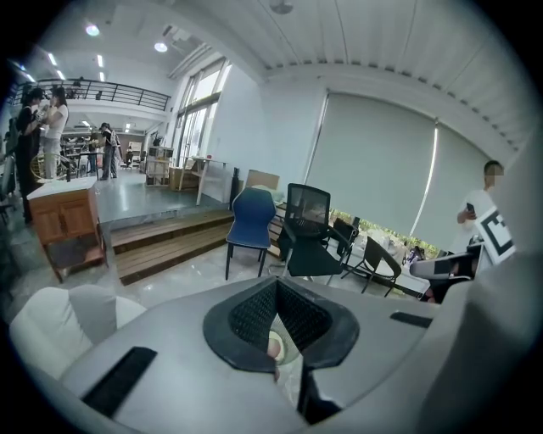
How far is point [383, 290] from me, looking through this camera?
Estimated at 1241 mm.
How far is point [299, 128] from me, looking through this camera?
Estimated at 1579 mm.
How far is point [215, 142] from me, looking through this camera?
Estimated at 2380 mm.
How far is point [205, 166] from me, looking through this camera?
Estimated at 1698 mm.
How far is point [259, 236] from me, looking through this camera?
Estimated at 1145 mm.
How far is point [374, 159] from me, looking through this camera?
Estimated at 1361 mm.
